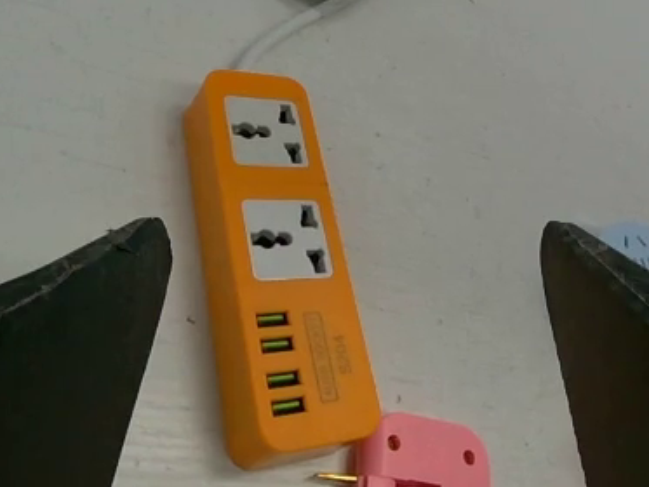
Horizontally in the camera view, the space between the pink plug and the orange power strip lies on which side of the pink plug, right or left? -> Left
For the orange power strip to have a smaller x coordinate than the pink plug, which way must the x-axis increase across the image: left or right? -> Right
